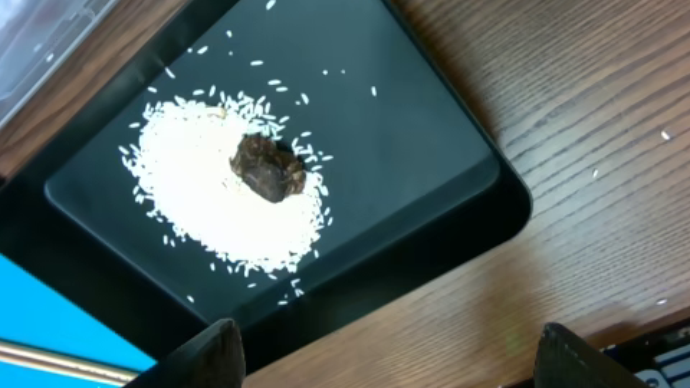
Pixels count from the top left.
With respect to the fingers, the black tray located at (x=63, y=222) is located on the left.
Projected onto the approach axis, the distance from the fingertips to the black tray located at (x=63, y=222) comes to 7.5 inches.
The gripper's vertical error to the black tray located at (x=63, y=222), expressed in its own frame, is 3.2 inches down.
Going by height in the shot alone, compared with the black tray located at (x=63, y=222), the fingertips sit lower.
